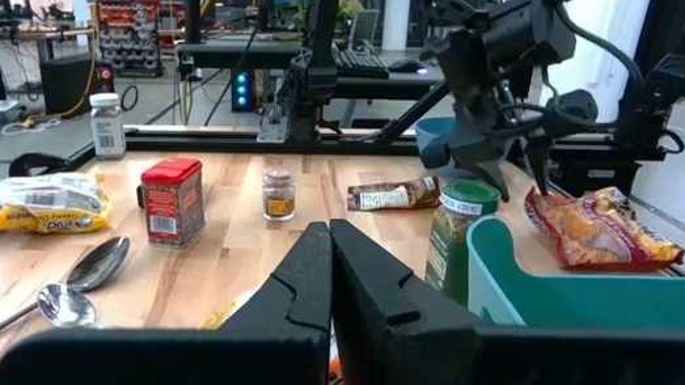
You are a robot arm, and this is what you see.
How far must I translate sideways so my jaws align with the small amber jar at (278,180)? Use millimetres. Answer: left 22
Please report the distance between the lens and the small amber jar at (278,180). Use millimetres. Digits only. Answer: 509
